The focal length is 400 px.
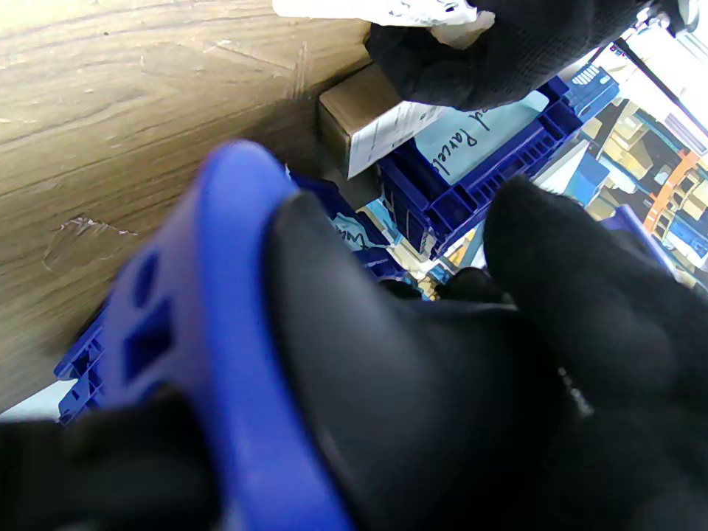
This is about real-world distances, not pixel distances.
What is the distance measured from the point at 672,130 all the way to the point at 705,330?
4.641ft

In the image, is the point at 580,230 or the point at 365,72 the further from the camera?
the point at 365,72

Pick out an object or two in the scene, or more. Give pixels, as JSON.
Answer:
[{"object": "scanner", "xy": [207, 310]}]

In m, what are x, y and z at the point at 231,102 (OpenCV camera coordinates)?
(-0.081, -0.107, 0.263)

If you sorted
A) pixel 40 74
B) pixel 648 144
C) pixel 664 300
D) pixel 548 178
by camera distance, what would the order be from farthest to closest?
pixel 648 144 > pixel 548 178 > pixel 40 74 > pixel 664 300

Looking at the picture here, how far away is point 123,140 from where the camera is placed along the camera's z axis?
228mm

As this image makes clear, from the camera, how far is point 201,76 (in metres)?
0.228

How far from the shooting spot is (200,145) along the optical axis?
0.908ft

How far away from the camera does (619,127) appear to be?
1091 mm

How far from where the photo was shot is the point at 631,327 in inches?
2.44

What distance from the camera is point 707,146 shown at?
111.1cm

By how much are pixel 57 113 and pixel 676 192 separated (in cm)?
125.8

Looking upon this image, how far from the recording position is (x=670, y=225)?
36.84 inches

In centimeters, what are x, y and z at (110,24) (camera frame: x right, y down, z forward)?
(-10.5, -10.4, 17.2)

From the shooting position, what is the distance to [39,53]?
0.162m

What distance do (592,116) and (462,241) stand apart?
27.04 inches

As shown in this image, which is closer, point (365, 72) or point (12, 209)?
point (12, 209)

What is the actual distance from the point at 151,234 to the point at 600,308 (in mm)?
333
